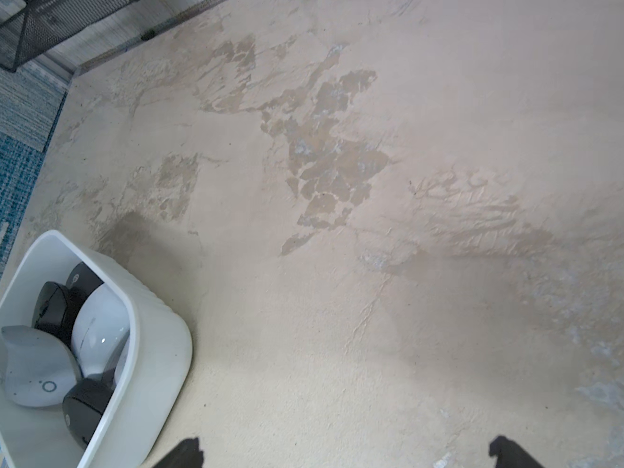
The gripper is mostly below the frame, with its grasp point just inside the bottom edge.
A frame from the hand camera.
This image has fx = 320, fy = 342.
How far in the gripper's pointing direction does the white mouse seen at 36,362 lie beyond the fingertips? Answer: It's 17.3 cm.
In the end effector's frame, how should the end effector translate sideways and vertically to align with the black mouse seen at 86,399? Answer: You'd move 23.5 cm left and 12.8 cm down.
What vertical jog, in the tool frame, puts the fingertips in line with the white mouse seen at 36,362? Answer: It's 11.3 cm down.
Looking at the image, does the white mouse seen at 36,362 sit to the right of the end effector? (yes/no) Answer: no
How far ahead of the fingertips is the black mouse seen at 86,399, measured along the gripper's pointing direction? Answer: Something like 14.5 cm.
